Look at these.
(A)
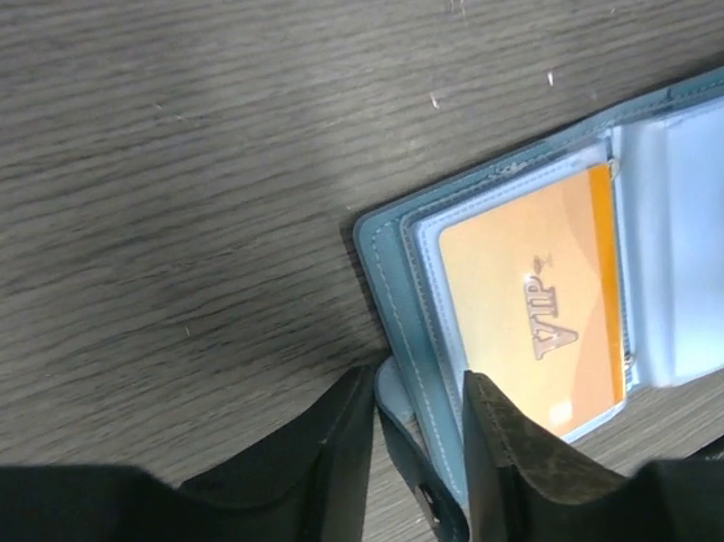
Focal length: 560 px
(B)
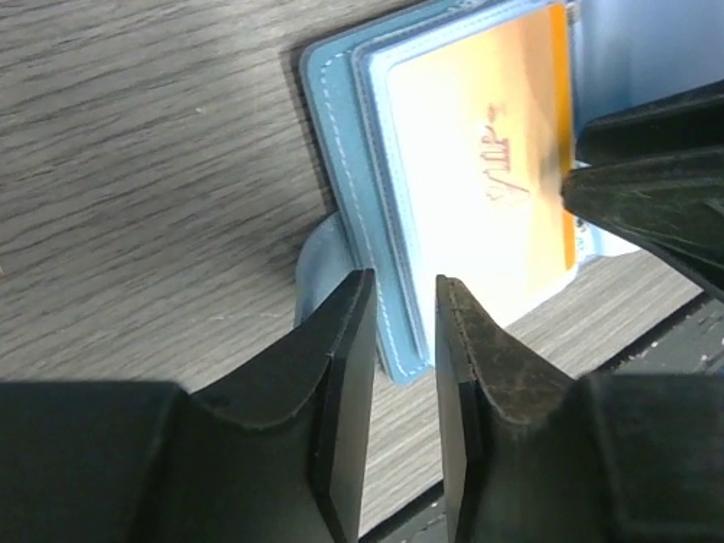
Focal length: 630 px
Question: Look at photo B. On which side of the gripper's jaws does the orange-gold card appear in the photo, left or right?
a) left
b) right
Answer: b

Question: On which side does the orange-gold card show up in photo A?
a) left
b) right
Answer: b

